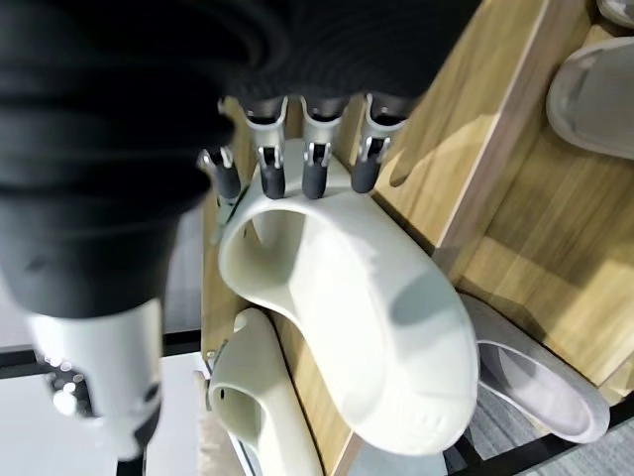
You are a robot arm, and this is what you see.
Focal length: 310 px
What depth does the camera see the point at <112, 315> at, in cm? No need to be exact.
About 6 centimeters.

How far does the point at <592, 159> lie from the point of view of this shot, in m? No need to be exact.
About 0.38 meters.

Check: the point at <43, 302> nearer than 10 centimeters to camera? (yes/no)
Yes.

